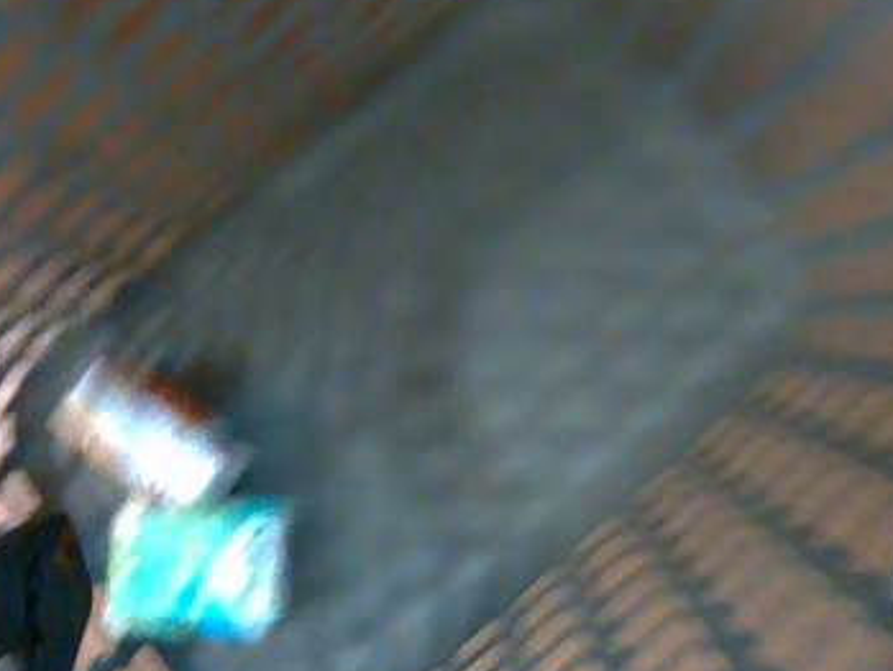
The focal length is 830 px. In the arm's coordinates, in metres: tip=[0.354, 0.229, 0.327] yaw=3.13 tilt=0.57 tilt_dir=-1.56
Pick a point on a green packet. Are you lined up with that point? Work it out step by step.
Green packet: at (195, 564)
Going straight down, the gripper lands at: (509, 401)
Error right in the picture: about -0.139 m
Error up in the picture: about -0.072 m
Picture right, in the arm's axes = (cos(yaw), sin(yaw)) = (cos(3.13), sin(3.13)) = (-1.000, 0.012)
Picture up, in the arm's axes = (-sin(yaw), cos(yaw)) = (-0.012, -1.000)
Move = error right * picture right + error up * picture up = -0.139 * (-1.000, 0.012) + (-0.072) * (-0.012, -1.000) = (0.140, 0.070) m
Target = tip + move = (0.354, 0.229) + (0.140, 0.070) = (0.494, 0.299) m
Length of the move = sqrt(0.140^2 + 0.070^2) = 0.157 m
Lined up (within 0.02 m)? 0.157 >= 0.02, so no
